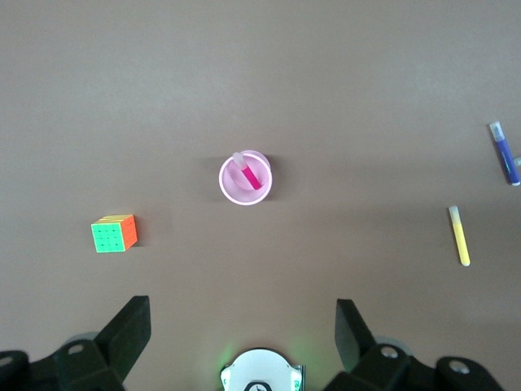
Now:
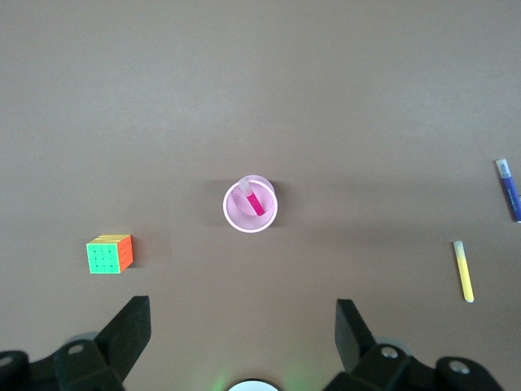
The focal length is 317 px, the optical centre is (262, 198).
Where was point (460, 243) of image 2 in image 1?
[455, 208]
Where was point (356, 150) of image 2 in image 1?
[348, 120]
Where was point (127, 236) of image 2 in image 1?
[130, 216]
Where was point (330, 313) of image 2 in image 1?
[330, 282]
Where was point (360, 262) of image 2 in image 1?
[357, 231]
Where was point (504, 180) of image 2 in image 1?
[498, 143]
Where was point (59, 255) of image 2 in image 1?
[66, 237]
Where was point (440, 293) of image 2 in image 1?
[436, 258]
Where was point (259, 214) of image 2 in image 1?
[255, 188]
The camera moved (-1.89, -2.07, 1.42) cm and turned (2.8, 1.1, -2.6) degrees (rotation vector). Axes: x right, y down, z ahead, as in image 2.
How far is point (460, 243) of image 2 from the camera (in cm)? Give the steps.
In image 1: (455, 208)
Lens distortion: small
Without the rotation = (455, 208) rotated by (-2.8, -1.1, 2.6) degrees = (446, 232)
Parallax in x = 446 - 460 = -14 px
Pixels from centre = 446 - 262 = 184 px
Depth = (focal length * move right - pixels from centre * move ahead) / parallax = (317 * (-1.89) - 184 * 1.42) / (-14) = (-599.13 - 261.28) / (-14) = -860.41 / (-14) = 61.5 cm
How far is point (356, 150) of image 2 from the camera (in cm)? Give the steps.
In image 1: (348, 120)
Lens distortion: small
Without the rotation = (348, 120) rotated by (-2.8, -1.1, 2.6) degrees = (344, 140)
Parallax in x = 344 - 356 = -12 px
Pixels from centre = 344 - 262 = 82 px
Depth = (focal length * move right - pixels from centre * move ahead) / parallax = (317 * (-1.89) - 82 * 1.42) / (-12) = (-599.13 - 116.44) / (-12) = -715.57 / (-12) = 59.6 cm
